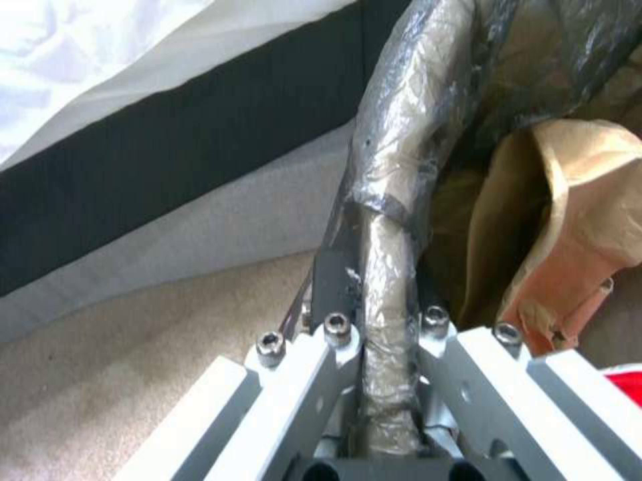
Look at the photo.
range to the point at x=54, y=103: 27.8 centimetres
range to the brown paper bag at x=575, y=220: 14.7 centimetres
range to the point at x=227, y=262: 58.0 centimetres
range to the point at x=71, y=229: 40.2 centimetres
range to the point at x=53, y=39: 24.4 centimetres
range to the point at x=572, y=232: 15.1 centimetres
